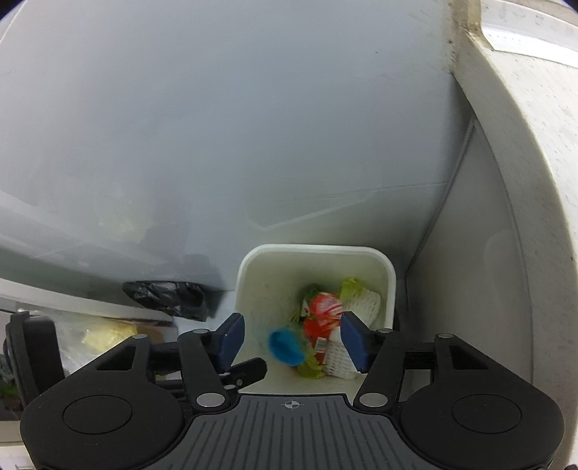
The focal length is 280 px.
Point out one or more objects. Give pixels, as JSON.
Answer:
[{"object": "red-white wrapper", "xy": [325, 305]}, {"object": "black bag", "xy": [165, 294]}]

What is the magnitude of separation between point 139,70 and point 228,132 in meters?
0.085

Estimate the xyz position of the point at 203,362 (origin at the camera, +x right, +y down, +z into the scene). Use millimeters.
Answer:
(-25, 37, 72)

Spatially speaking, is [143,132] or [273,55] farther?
[143,132]

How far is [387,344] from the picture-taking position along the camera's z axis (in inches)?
3.33

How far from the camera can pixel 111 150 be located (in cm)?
20.6

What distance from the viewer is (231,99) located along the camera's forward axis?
17.0cm

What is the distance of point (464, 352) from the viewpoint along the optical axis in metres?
0.071

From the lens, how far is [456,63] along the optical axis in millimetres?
123

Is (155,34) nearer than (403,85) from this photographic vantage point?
Yes

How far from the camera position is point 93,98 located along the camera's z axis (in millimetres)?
149

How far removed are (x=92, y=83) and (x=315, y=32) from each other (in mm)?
151

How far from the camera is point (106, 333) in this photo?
2.225 ft

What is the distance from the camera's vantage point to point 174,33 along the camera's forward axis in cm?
11.7

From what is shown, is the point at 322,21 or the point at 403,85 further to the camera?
the point at 403,85

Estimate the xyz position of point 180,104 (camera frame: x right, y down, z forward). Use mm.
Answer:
(-76, -92, 169)

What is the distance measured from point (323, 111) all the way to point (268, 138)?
50 millimetres

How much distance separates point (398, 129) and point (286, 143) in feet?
0.287
